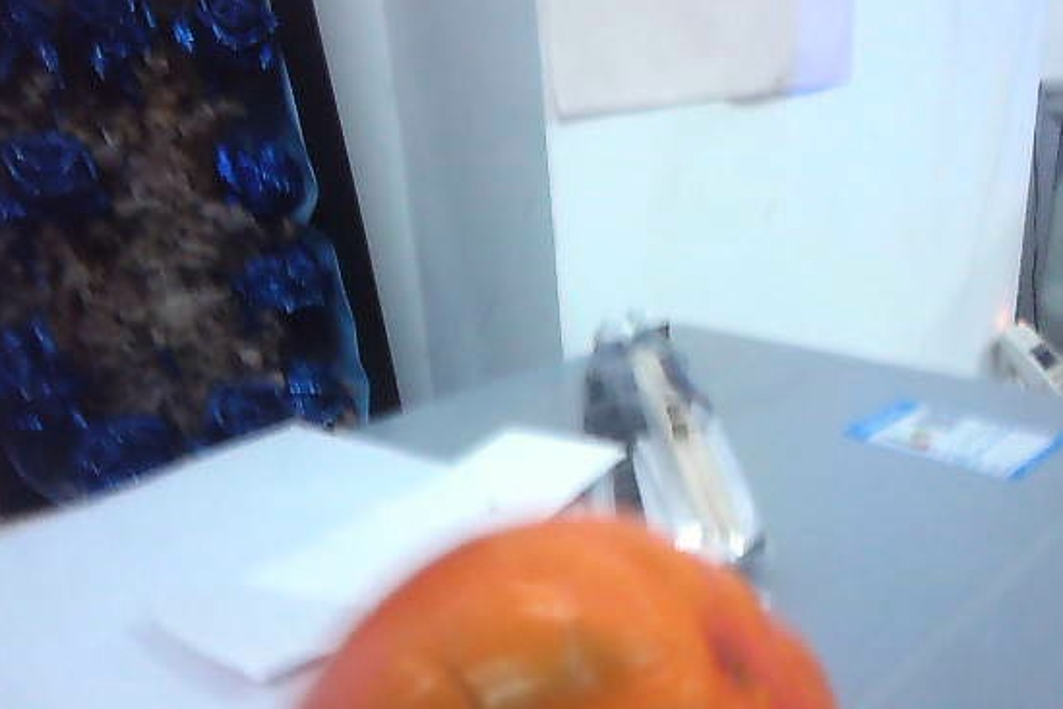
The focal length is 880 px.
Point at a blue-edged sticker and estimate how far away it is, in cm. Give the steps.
Position in the image: (974, 442)
Endpoints: (862, 419), (1044, 459)
Apparent size = sqrt((1044 - 862)^2 + (459 - 419)^2) = 186 px
Real size ≈ 6.6 cm
Distance from the camera = focal length * real size / apparent size = 880 * 6.6 / 186 = 31.2 cm
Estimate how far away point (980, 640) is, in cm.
21.2
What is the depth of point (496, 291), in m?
0.610
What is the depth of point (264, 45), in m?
0.495
